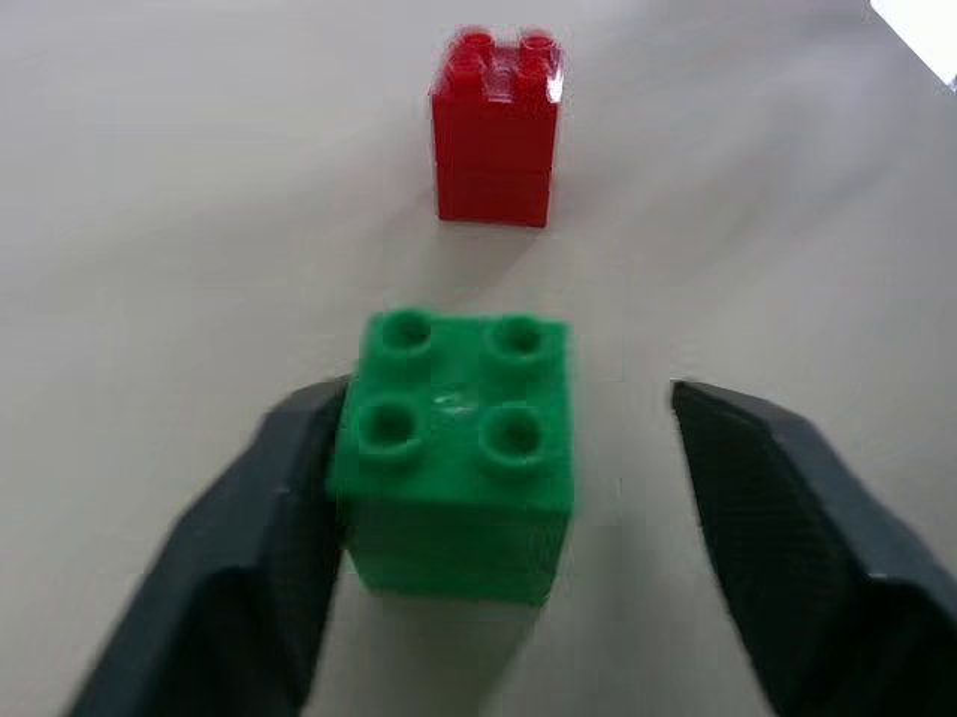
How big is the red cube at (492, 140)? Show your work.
Physical span ≈ 4.8 cm
Opposite edges: (487, 220), (499, 44)
Span in the image = √((499 - 487)² + (220 - 44)²) = 176 px
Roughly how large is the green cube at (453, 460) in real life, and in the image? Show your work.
Physical span ≈ 4.5 cm
Opposite edges: (443, 594), (465, 319)
Span in the image = √((465 - 443)² + (594 - 319)²) = 276 px
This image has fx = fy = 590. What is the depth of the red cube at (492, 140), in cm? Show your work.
Depth = focal length × physical span / span in the image = 590 × 4.8 / 176 = 16.1 cm
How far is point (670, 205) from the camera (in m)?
0.171
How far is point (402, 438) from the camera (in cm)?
8.0
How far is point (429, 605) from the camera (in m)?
0.098
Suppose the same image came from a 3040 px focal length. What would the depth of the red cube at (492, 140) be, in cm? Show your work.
Depth = focal length × physical span / span in the image = 3040 × 4.8 / 176 = 82.9 cm
